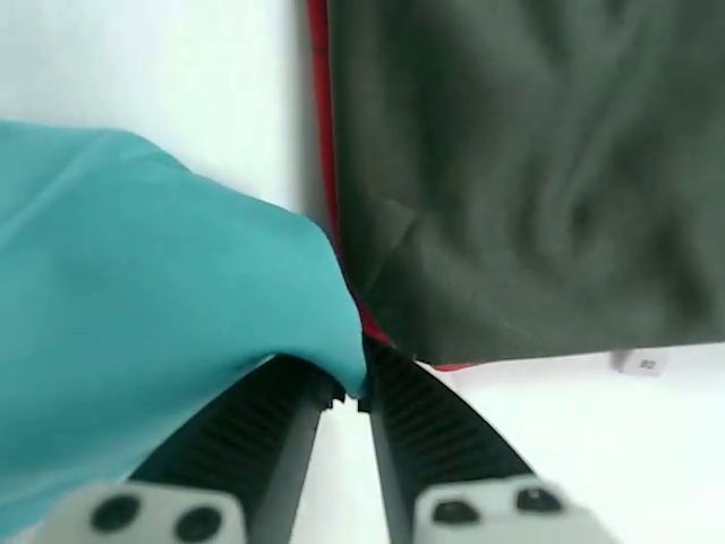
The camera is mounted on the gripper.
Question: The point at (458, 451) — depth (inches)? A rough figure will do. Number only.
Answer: 4

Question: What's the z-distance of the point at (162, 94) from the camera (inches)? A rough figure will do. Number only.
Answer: 6

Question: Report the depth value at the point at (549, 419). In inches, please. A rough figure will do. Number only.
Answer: 6

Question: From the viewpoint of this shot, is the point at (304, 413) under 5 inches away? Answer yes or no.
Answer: Yes.

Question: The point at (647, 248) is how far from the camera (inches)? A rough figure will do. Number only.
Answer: 5

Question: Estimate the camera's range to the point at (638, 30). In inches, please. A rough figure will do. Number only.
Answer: 5

